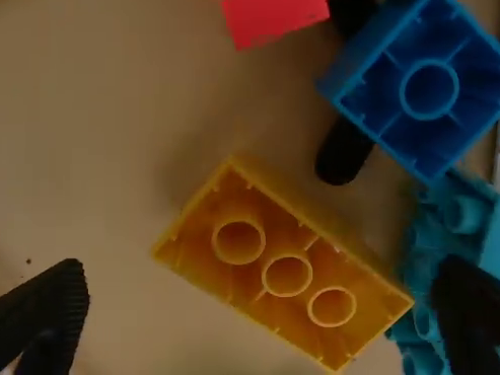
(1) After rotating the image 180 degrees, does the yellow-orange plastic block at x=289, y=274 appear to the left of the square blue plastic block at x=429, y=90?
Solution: no
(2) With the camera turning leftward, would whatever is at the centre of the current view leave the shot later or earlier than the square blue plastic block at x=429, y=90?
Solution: later
